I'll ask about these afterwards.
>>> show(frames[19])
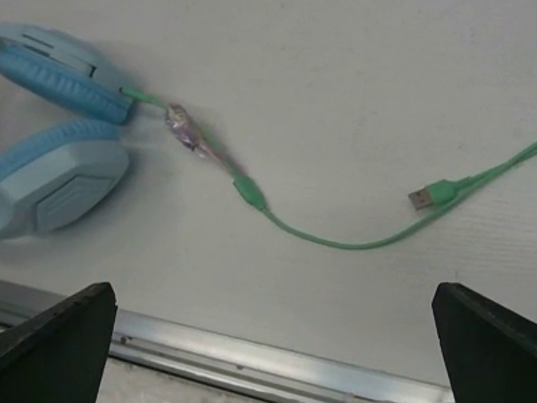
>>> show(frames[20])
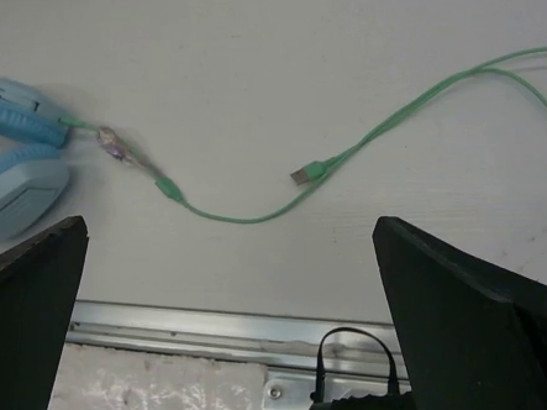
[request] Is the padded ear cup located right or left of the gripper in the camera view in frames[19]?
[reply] left
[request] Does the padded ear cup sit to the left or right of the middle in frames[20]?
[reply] left
